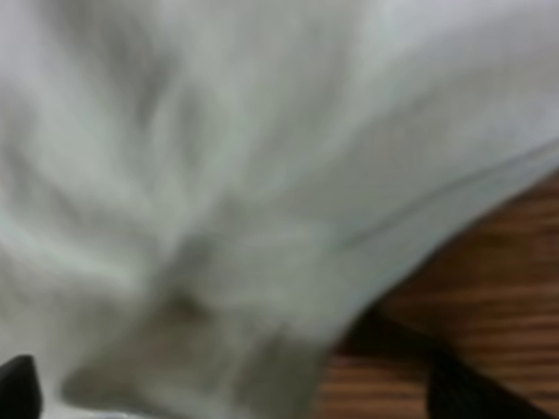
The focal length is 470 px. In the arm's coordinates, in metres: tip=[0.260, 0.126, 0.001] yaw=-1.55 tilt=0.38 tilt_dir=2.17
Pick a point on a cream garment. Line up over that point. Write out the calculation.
Cream garment: pixel (142, 146)
Spot straight below the gripper: (260, 338)
Error right in the image: about -0.025 m
Error up in the image: about 0.042 m
Image right, in the arm's axes = (cos(yaw), sin(yaw)) = (cos(-1.55), sin(-1.55)) = (0.021, -1.000)
Image up, in the arm's axes = (-sin(yaw), cos(yaw)) = (1.000, 0.021)
Move = error right * image right + error up * image up = -0.025 * (0.021, -1.000) + 0.042 * (1.000, 0.021) = (0.041, 0.026) m
Goal = tip + move = (0.260, 0.126) + (0.041, 0.026) = (0.301, 0.152) m
Distance to move = sqrt(0.041^2 + 0.026^2) = 0.049 m
Lined up before moving (within 0.02 m)? 0.049 >= 0.02, so no
